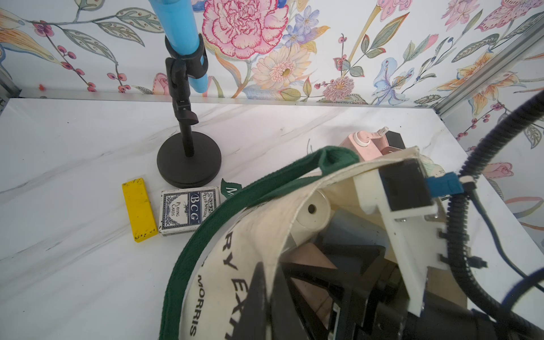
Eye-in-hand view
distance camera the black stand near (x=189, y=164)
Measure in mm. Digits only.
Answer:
338
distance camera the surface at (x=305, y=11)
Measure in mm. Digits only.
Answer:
353
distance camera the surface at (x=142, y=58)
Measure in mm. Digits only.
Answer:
368
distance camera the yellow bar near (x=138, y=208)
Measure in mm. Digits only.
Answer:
292
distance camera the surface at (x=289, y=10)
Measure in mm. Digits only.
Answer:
347
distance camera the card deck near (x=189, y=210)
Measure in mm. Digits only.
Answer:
302
